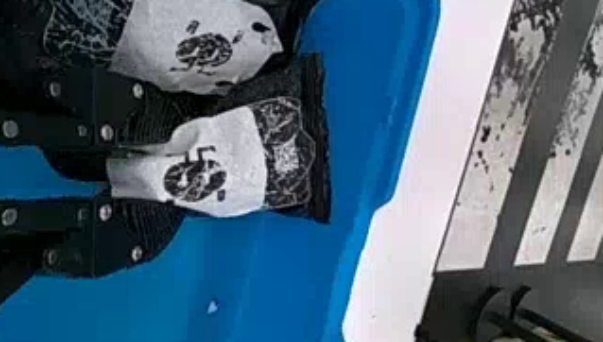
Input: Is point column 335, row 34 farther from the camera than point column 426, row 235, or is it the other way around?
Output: Point column 426, row 235.
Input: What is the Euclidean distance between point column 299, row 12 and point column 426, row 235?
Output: 9.9 inches.
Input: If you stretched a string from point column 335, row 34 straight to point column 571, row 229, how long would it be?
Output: 116.8 inches.
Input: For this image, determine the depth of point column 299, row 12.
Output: 7.4 inches.
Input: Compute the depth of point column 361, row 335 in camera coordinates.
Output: 13.7 inches.
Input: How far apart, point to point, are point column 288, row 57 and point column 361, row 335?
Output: 10.1 inches.
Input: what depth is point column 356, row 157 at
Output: 8.6 inches.
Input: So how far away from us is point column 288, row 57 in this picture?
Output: 7.5 inches.
